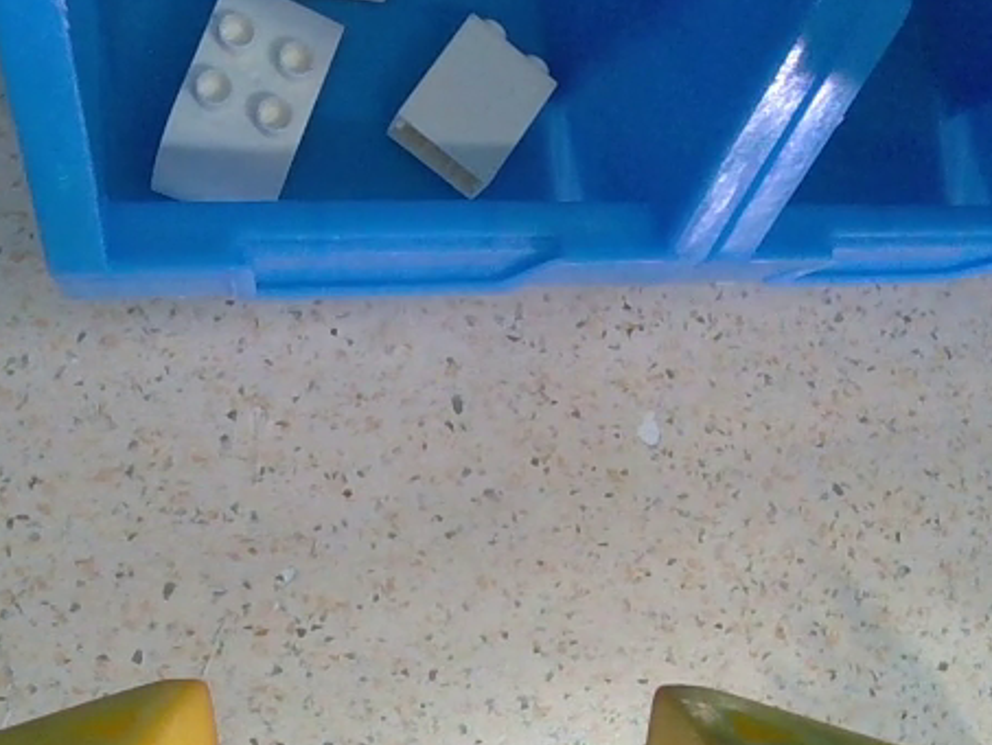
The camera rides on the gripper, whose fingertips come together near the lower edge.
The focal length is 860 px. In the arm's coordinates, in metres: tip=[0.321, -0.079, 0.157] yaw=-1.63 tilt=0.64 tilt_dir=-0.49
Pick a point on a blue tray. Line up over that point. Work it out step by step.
Blue tray: pixel (712, 29)
Where the gripper would land: (272, 591)
Gap right in the image ≈ 0.084 m
Gap up in the image ≈ 0.129 m
Image right, in the arm's axes = (cos(yaw), sin(yaw)) = (cos(-1.63), sin(-1.63)) = (-0.059, -0.998)
Image up, in the arm's axes = (-sin(yaw), cos(yaw)) = (0.998, -0.059)
Move = gap right × image right + gap up × image up = 0.084 × (-0.059, -0.998) + 0.129 × (0.998, -0.059) = (0.124, -0.091) m
New position = tip + move = (0.321, -0.079) + (0.124, -0.091) = (0.445, -0.170) m
Length of the move = √(0.124² + (-0.091)²) = 0.154 m
Lined up before moving (within 0.02 m)? 0.154 ≥ 0.02, so no
